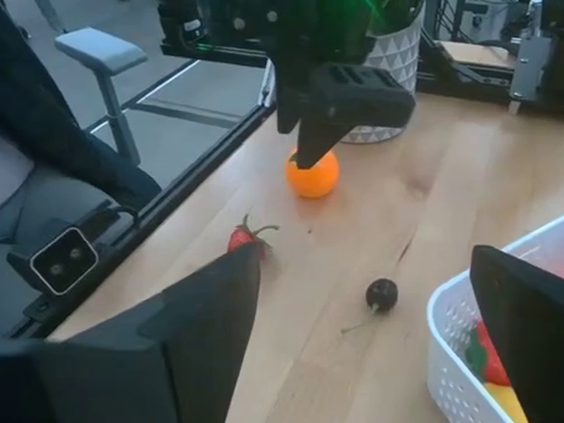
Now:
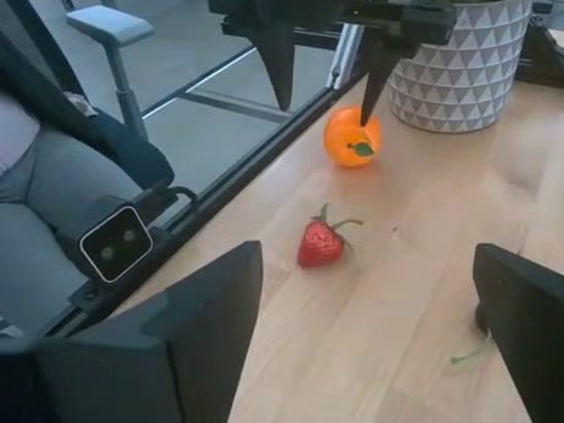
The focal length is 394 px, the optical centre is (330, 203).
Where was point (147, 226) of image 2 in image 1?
[92, 243]
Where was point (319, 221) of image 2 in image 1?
[242, 229]
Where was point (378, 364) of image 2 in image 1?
[289, 342]
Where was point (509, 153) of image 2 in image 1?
[411, 160]
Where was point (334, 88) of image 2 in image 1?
[265, 105]
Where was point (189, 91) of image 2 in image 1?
[140, 102]
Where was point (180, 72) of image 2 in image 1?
[130, 82]
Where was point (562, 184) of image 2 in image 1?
[450, 184]
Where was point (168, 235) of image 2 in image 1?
[112, 249]
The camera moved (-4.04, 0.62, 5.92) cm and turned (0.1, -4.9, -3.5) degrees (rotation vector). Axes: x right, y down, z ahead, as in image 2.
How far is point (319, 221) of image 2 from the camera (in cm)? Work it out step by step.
Match in image 1: (242, 229)
Lens distortion: small
Corrected for the turn = (242, 229) rotated by (-0.1, 4.9, 3.5) degrees = (275, 225)
Parallax in x = 275 − 319 = -44 px
Pixels from centre = 275 − 330 = -55 px
Depth = (focal length × move right − pixels from centre × move ahead) ÷ parallax = (394 × (-4.04) − (-55) × 5.92) ÷ (-44) = (-1591.76 − (-325.6)) ÷ (-44) = -1266.16 ÷ (-44) = 28.8 cm
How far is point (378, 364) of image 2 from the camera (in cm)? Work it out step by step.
Match in image 1: (289, 342)
Lens distortion: small
Corrected for the turn = (289, 342) rotated by (-0.1, 4.9, 3.5) degrees = (314, 340)
Parallax in x = 314 − 378 = -64 px
Pixels from centre = 314 − 330 = -16 px
Depth = (focal length × move right − pixels from centre × move ahead) ÷ parallax = (394 × (-4.04) − (-16) × 5.92) ÷ (-64) = (-1591.76 − (-94.72)) ÷ (-64) = -1497.04 ÷ (-64) = 23.4 cm
